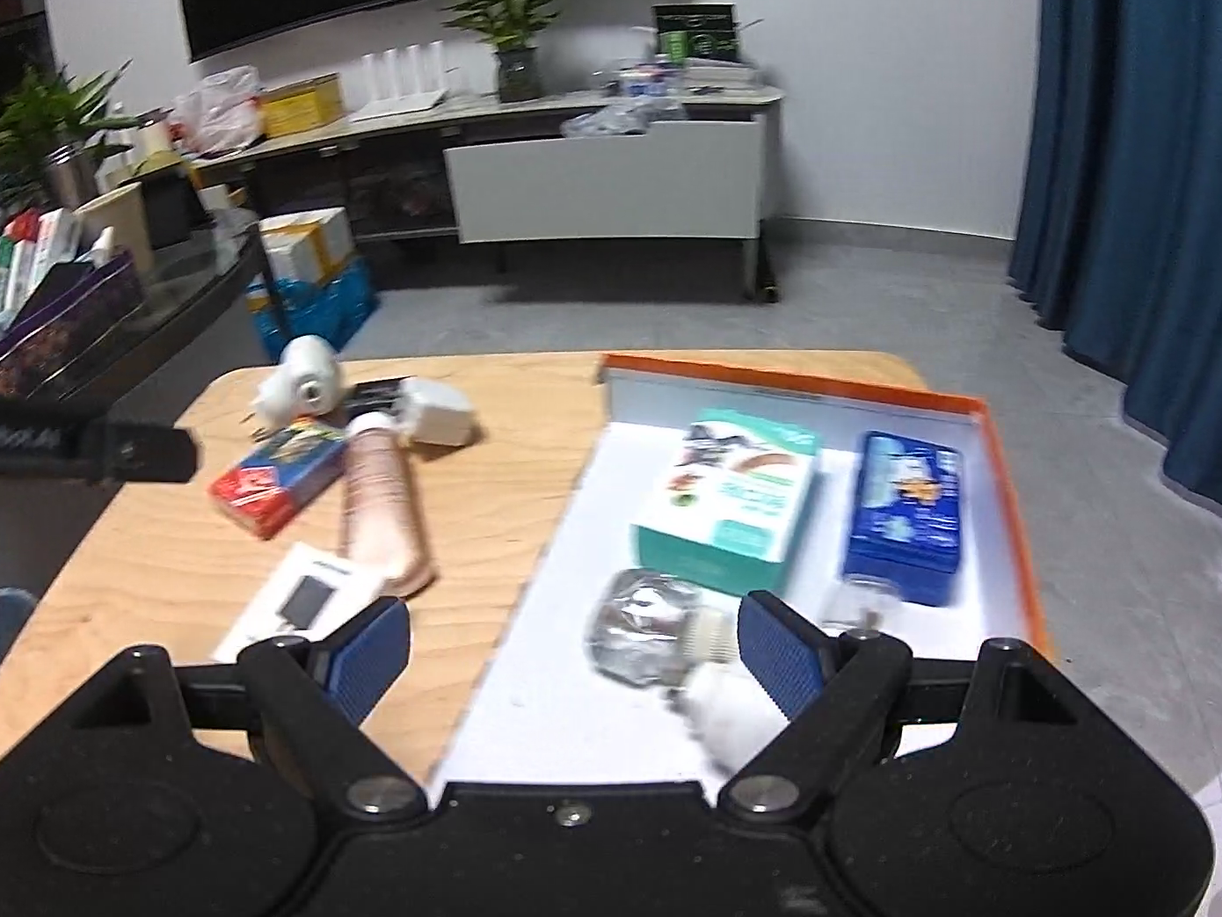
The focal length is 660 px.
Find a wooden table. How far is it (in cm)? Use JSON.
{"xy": [499, 463], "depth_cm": 40.5}
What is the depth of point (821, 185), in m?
1.575
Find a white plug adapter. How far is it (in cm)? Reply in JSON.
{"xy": [733, 710], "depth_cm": 20.9}
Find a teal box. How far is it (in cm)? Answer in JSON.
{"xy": [723, 503], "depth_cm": 30.7}
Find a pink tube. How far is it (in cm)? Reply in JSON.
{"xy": [384, 506], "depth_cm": 34.9}
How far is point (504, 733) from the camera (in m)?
0.257
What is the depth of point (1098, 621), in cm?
65.1
